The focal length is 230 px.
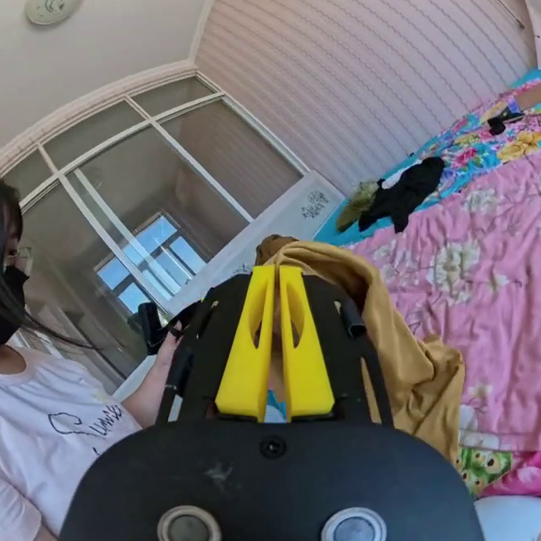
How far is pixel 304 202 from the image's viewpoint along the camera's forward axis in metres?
2.138

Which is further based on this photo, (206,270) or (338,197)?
(338,197)

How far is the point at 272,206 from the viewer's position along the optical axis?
200.6 centimetres

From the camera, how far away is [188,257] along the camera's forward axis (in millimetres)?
1776

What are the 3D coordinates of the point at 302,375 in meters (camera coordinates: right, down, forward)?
(0.010, 0.033, 0.066)

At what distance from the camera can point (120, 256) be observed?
1451 mm

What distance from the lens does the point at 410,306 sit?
0.558 metres

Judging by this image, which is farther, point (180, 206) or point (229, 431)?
point (180, 206)

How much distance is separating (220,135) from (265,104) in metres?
0.600

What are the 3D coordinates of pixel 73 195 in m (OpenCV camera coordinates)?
(-1.536, -0.574, 1.343)

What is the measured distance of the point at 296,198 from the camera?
2128 millimetres

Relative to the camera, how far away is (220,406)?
0.059m

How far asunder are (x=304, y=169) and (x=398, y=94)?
50.67 inches

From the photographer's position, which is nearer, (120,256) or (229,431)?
(229,431)

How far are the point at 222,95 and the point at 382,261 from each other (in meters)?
2.610

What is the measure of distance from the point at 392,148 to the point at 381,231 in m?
1.285

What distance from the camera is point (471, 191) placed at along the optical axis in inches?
23.30
